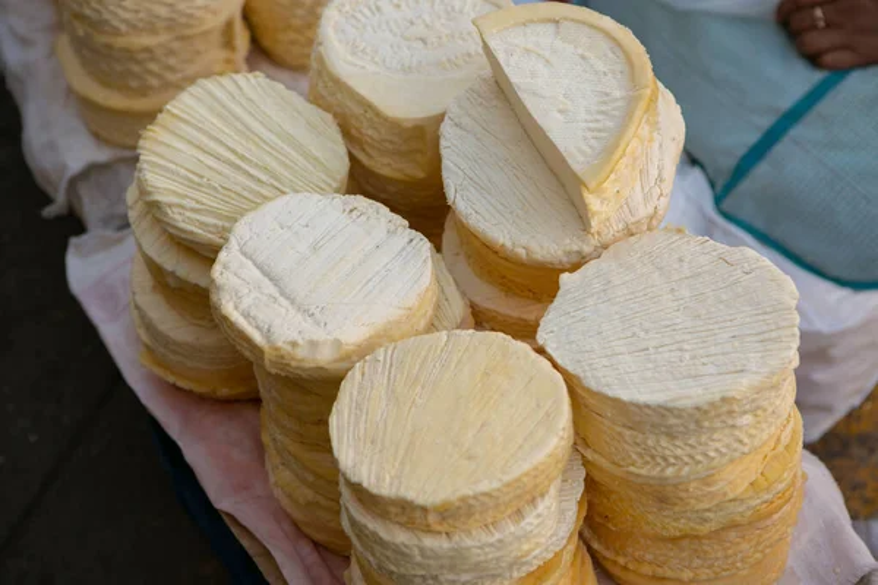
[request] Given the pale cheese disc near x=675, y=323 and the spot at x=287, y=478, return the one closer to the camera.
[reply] the pale cheese disc near x=675, y=323
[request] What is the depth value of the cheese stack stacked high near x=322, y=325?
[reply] 984 millimeters
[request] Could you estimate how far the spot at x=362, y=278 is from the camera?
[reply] 1011 millimeters
